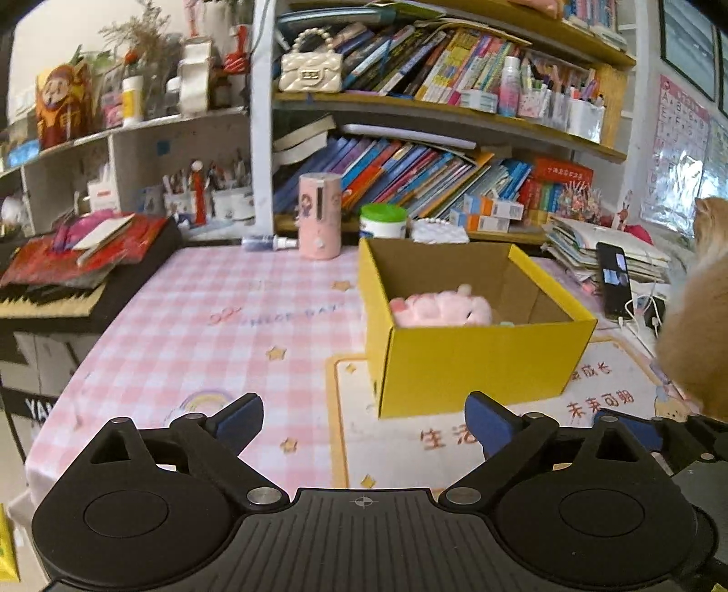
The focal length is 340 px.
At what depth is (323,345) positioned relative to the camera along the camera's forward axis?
443 millimetres

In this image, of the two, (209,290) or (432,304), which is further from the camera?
(209,290)

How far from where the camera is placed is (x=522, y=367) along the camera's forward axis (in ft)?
1.080

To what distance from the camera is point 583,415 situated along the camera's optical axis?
1.145 ft

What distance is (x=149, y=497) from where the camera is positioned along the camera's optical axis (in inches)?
2.03

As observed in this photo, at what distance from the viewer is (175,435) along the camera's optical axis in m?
0.082

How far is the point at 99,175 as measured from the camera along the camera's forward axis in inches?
27.19

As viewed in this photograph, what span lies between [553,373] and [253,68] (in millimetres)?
720

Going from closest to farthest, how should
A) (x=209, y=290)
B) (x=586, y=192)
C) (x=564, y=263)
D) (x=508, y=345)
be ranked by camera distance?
(x=508, y=345)
(x=209, y=290)
(x=564, y=263)
(x=586, y=192)

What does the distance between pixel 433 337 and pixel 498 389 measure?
120 mm

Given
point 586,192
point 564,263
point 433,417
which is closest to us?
point 433,417

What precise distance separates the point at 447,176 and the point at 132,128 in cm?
78.5

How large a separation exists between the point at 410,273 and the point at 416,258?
0.024 meters

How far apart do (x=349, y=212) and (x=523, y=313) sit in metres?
0.476

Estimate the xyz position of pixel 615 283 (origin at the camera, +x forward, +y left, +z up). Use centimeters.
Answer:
(54.4, -49.8, 6.1)

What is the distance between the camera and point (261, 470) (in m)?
0.281

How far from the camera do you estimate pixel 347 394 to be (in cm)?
37.4

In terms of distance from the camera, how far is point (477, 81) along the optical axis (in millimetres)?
630

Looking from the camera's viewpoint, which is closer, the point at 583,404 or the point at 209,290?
the point at 583,404

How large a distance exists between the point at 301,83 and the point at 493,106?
40.8 cm

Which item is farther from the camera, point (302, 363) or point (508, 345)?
point (302, 363)

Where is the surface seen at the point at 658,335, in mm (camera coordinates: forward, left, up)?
(469, -557, -40)

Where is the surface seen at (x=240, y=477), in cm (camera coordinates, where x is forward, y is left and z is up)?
(6.5, 2.8, -3.6)
